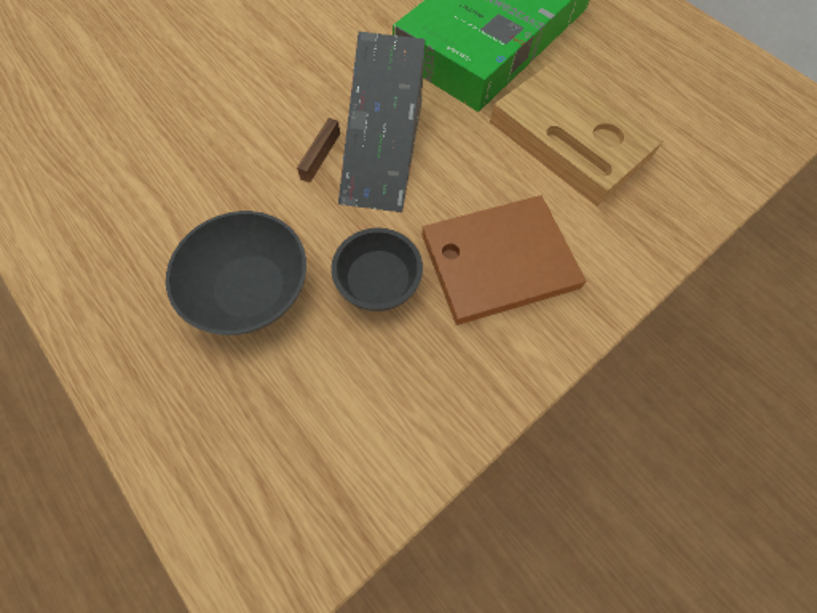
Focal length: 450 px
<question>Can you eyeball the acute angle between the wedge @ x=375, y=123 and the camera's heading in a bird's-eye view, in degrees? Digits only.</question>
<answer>6</answer>
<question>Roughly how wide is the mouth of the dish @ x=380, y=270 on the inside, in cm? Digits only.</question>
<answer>7</answer>
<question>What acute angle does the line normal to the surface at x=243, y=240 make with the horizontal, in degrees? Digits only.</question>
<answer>44</answer>
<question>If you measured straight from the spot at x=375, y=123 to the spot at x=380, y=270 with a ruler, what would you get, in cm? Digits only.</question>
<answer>14</answer>
